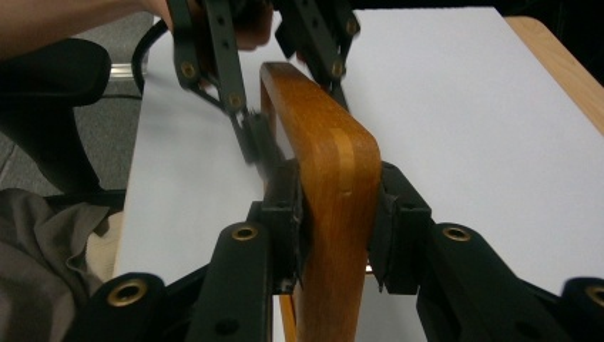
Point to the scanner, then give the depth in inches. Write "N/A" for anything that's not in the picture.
N/A
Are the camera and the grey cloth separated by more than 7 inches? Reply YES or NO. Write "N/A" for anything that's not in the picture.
YES.
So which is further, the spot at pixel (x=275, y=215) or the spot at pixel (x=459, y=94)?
The spot at pixel (x=459, y=94).
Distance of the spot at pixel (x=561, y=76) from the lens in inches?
Approximately 16.4 inches.
